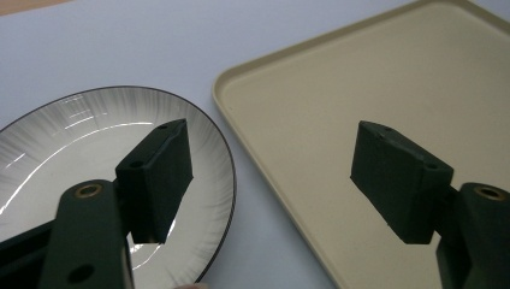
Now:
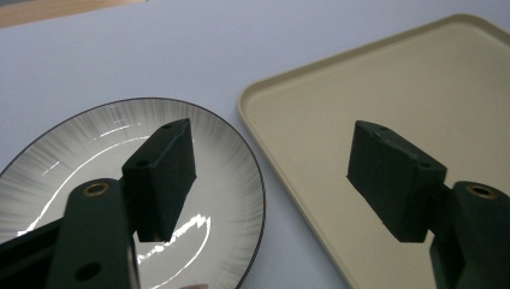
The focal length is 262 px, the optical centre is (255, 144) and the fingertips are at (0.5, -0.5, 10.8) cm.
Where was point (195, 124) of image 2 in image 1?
[168, 112]
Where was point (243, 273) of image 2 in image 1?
[211, 257]
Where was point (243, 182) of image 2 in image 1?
[215, 168]
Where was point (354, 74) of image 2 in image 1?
[333, 57]
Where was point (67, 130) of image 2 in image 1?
[33, 122]
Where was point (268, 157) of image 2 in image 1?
[245, 146]
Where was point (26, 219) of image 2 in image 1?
out of view
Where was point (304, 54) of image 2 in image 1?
[282, 39]
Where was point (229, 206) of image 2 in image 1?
[201, 192]
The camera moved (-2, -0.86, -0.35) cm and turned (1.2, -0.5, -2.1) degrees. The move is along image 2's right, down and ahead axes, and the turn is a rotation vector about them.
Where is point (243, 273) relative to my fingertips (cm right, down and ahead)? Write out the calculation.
Same point in image 1: (211, 257)
Lens distortion: small
Without the rotation = (211, 257) rotated by (-1.2, 0.5, 2.1) degrees = (209, 262)
Shift in x = 209 - 243 = -34 px
Pixels from centre = 209 - 255 = -46 px
Depth = (focal length * move right - pixels from centre * move ahead) / shift = (262 * (-2) - (-46) * (-0.35)) / (-34) = (-524 - 16.1) / (-34) = -540.1 / (-34) = 15.9 cm
Right of the camera = (x - centre x) * depth / focal length = (243 - 255) * 15.9 / 262 = -0.7 cm
Down from the camera = (y - centre y) * depth / focal length = (273 - 144) * 15.9 / 262 = 7.8 cm
From the fingertips = (right, down, depth) - fingertips = (-0.7, 7.8, 15.9) - (0.5, -0.5, 10.8) = (-1.2, 8.3, 5.1) cm
Between the fingers? no
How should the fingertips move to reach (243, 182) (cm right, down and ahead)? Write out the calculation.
Same point in image 1: (215, 168)
Lens distortion: small
Without the rotation = (215, 168) rotated by (-1.2, 0.5, 2.1) degrees = (216, 172)
Shift in x = 216 - 243 = -27 px
Pixels from centre = 216 - 255 = -39 px
Depth = (focal length * move right - pixels from centre * move ahead) / shift = (262 * (-2) - (-39) * (-0.35)) / (-27) = (-524 - 13.65) / (-27) = -537.65 / (-27) = 19.9 cm
Right of the camera = (x - centre x) * depth / focal length = (243 - 255) * 19.9 / 262 = -0.9 cm
Down from the camera = (y - centre y) * depth / focal length = (182 - 144) * 19.9 / 262 = 2.9 cm
From the fingertips = (right, down, depth) - fingertips = (-0.9, 2.9, 19.9) - (0.5, -0.5, 10.8) = (-1.4, 3.4, 9.1) cm
Between the fingers? no
